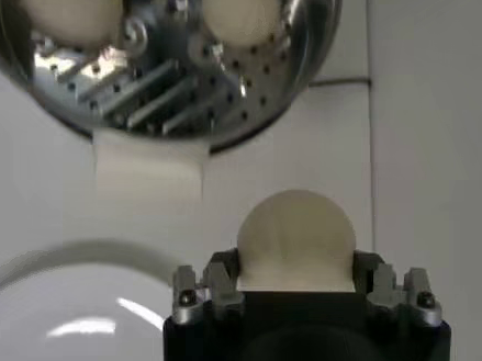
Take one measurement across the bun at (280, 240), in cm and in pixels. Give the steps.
Physical size ≈ 7.6 cm
Edges: (237, 240), (355, 240)
Size in pixels = 355 - 237 = 118 px
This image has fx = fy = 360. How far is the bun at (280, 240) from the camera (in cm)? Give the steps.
Depth = focal length · physical size / size in pixels = 360 · 7.6 / 118 = 23.2 cm
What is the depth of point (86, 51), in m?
0.322
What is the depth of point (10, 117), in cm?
42.5
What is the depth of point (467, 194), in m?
0.584
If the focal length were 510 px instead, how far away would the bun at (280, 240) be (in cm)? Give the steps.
Depth = focal length · physical size / size in pixels = 510 · 7.6 / 118 = 32.8 cm
